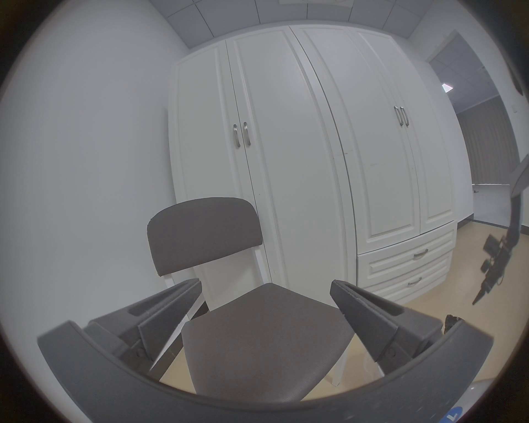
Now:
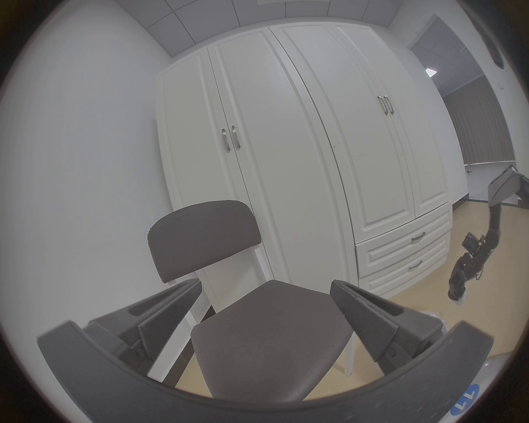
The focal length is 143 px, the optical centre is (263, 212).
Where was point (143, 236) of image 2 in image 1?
[143, 229]
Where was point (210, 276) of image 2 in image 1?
[208, 274]
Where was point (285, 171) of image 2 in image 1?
[294, 174]
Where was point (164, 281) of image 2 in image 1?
[159, 274]
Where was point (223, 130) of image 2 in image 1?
[234, 126]
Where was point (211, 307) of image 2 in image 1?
[204, 304]
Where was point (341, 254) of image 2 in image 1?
[342, 263]
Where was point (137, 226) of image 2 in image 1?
[139, 215]
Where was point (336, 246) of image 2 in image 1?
[338, 255]
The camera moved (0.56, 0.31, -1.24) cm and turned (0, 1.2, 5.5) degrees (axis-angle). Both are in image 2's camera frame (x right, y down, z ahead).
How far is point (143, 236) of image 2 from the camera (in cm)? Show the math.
Match in image 1: (143, 229)
Lens distortion: too large to triangulate
Estimated depth ≈ 62.7 cm
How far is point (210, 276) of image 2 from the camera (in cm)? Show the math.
Match in image 1: (208, 274)
Lens distortion: too large to triangulate
Estimated depth ≈ 66.5 cm
